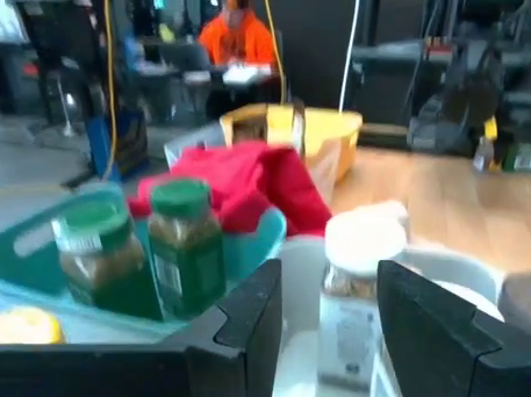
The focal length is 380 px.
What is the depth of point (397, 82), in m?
1.120
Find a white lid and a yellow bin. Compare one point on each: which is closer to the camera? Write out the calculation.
White lid: pixel (365, 237), depth ≈ 20.8 cm
Yellow bin: pixel (331, 125), depth ≈ 65.0 cm
Comparison: 20.8 < 65.0
Closer to the camera: white lid
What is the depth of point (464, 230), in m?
0.461
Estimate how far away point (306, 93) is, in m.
3.375
